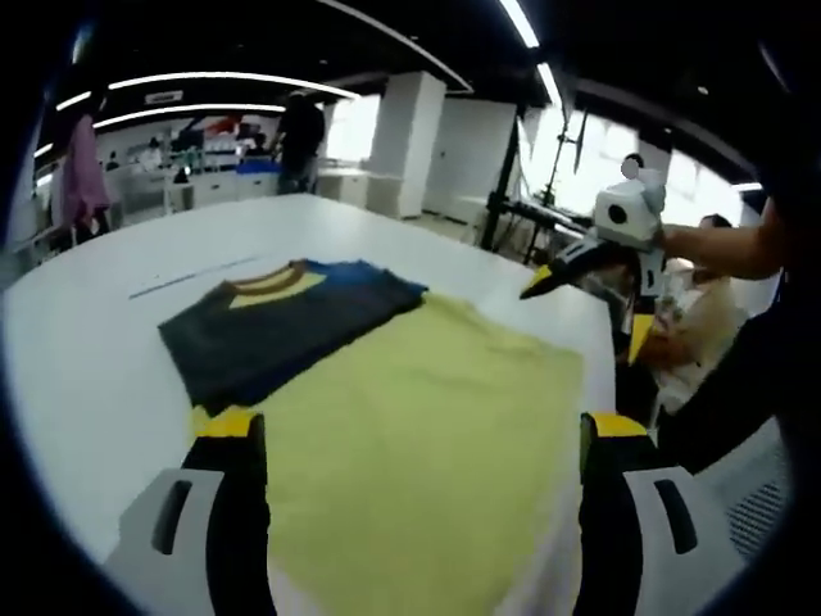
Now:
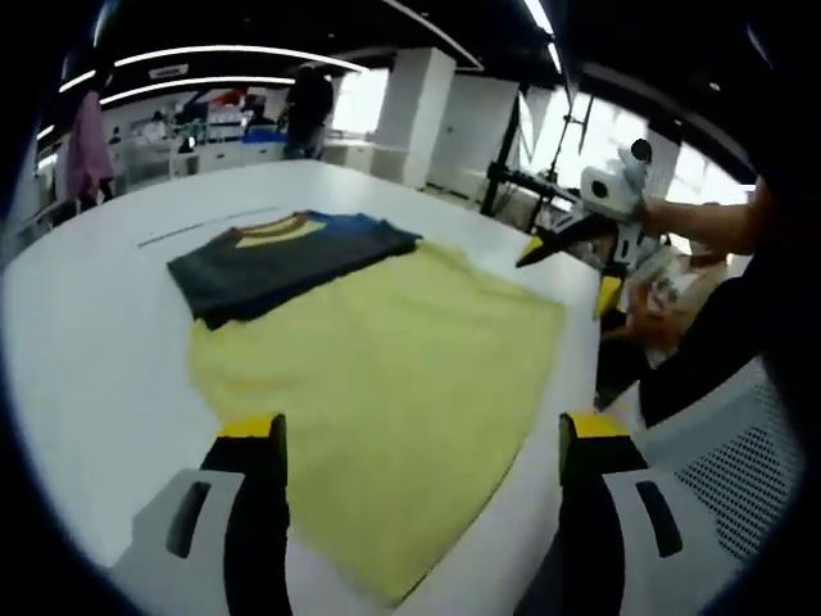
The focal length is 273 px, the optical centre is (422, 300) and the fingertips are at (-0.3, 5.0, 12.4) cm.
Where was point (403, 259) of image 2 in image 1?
[410, 317]
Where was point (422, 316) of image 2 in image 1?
[437, 390]
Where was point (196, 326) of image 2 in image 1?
[195, 414]
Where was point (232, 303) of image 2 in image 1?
[232, 386]
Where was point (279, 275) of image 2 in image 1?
[278, 346]
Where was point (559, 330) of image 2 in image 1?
[579, 384]
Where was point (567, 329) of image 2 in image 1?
[586, 380]
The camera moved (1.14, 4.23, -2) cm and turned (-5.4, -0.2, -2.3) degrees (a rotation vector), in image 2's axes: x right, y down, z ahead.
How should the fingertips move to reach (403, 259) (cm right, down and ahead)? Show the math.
Same point in image 1: (410, 317)
Lens distortion: small
Without the rotation = (410, 317) rotated by (5.4, 0.2, 2.3) degrees = (411, 291)
Disparity in y = 291 − 259 = 32 px
Pixels from centre = 291 − 300 = -9 px
Depth = (focal length × move down − pixels from centre × move ahead) ÷ disparity = (273 × 4.23 − (-9) × (-2)) ÷ 32 = (1154.79 − 18) ÷ 32 = 1136.79 ÷ 32 = 35.5 cm
Right of the camera = (x − centre x) × depth ÷ focal length = (403 − 422) × 35.5 ÷ 273 = -2.5 cm
Down from the camera = (y − centre y) × depth ÷ focal length = (259 − 300) × 35.5 ÷ 273 = -5.3 cm
From the fingertips = (right, down, depth) − fingertips = (-2.5, -5.3, 35.5) − (-0.3, 5.0, 12.4) = (-2.2, -10.3, 23.1) cm
Would closing now pinch that exact spot? no
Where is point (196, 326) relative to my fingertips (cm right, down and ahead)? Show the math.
Same point in image 1: (195, 414)
Lens distortion: too large to triangulate
Depth ≈ 16.5 cm
Right of the camera ≈ -18.4 cm
Down from the camera ≈ 2.1 cm
From the fingertips = (right, down, depth) − fingertips = (-18.4, 2.1, 16.5) − (-0.3, 5.0, 12.4) = (-18.1, -2.9, 4.1) cm
Would closing now pinch that exact spot? no
